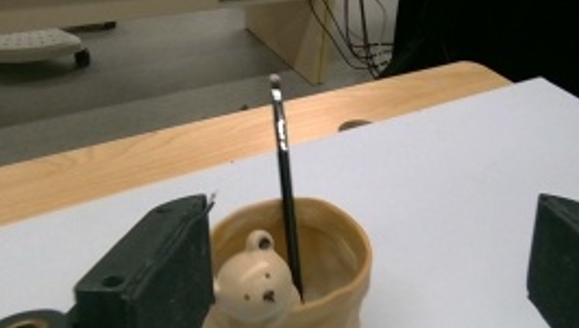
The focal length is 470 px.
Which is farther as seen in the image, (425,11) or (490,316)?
(425,11)

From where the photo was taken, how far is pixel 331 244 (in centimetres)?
24.0

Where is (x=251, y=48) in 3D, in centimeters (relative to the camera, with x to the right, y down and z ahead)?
(-15.2, -47.1, 199.8)

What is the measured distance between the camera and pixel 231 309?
169mm

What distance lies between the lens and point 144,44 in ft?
6.444

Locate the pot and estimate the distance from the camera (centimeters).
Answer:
(281,318), 18.3 centimeters

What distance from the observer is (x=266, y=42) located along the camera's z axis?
2.027 metres

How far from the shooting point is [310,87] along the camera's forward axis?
1768mm

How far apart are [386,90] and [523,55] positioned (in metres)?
1.040

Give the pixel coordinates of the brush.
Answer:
[286,185]

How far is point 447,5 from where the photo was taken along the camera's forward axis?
1385 millimetres

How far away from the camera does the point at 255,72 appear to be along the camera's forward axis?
1.829 metres

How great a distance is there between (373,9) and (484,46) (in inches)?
19.83

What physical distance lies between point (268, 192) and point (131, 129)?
1.231m

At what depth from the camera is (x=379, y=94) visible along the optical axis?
1.741ft

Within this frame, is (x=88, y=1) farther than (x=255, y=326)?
Yes

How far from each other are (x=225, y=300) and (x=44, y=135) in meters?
1.456

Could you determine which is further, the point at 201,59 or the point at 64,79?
the point at 201,59

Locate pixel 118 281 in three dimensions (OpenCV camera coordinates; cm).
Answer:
(-2.5, 1.7, 6.9)
